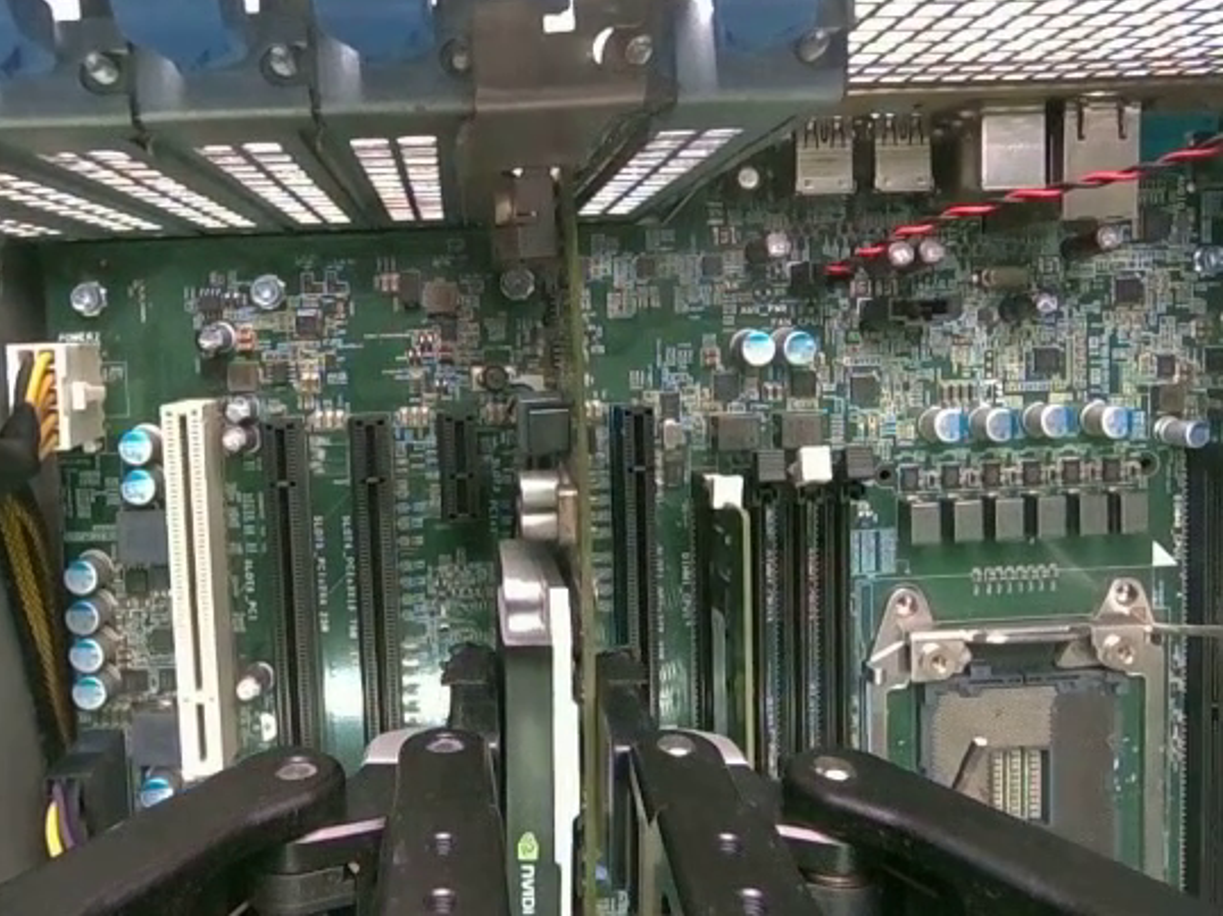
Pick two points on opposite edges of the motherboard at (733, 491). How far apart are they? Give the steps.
Physical size ≈ 26.6 cm
Opposite edges: (102, 445), (1184, 524)
Size in pixels = √((1184 - 102)² + (524 - 445)²) = 1085 px
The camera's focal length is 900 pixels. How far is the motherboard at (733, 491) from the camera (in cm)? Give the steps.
Distance = focal length × physical size / size in pixels = 900 × 26.6 / 1085 = 22.1 cm
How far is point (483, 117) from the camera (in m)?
0.105
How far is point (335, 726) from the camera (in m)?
0.215
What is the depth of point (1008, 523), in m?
0.213
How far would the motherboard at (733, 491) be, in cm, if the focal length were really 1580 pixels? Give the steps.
Distance = focal length × physical size / size in pixels = 1580 × 26.6 / 1085 = 38.7 cm
